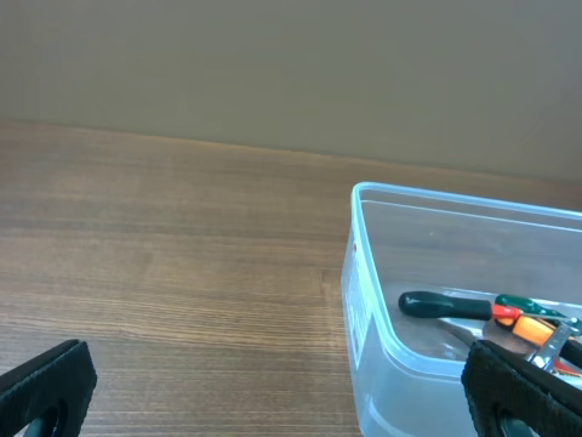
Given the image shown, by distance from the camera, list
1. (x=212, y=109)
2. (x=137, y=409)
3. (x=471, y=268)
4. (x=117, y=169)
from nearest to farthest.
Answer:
(x=137, y=409) < (x=471, y=268) < (x=117, y=169) < (x=212, y=109)

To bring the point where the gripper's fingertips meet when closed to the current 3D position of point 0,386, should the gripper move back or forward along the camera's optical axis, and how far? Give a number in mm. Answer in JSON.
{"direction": "back", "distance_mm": 28}

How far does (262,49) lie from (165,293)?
359mm

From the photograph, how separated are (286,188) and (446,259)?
0.220m

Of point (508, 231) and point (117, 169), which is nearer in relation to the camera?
point (508, 231)

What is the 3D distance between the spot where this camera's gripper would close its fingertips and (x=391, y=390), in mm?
142

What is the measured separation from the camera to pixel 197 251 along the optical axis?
0.380 metres

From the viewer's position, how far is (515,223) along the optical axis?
0.347m

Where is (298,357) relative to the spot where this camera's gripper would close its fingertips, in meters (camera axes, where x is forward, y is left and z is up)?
(0.201, -0.009, -0.071)

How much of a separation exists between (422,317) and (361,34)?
37.9 cm

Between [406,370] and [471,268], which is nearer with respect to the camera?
[406,370]

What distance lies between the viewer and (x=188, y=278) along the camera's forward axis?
348 mm

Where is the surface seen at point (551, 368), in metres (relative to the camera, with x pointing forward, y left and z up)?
(0.268, -0.176, -0.102)

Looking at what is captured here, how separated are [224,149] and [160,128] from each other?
102 mm

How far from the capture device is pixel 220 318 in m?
0.315

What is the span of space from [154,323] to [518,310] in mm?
304

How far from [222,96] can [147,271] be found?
1.013 ft

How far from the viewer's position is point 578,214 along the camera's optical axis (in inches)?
13.62

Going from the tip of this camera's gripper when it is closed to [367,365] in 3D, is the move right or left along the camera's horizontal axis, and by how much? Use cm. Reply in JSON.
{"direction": "right", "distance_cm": 5.1}

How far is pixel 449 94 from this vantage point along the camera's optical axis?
58.0cm

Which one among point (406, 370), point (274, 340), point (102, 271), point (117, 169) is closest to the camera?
point (406, 370)

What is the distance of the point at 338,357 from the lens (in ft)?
0.987

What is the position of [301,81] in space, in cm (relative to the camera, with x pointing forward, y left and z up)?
(55.6, -1.4, 19.2)

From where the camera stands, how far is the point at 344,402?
0.270m

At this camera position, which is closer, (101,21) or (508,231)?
(508,231)

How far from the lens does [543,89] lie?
585mm

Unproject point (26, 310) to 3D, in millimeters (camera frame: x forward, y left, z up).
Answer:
(292, 202, -70)
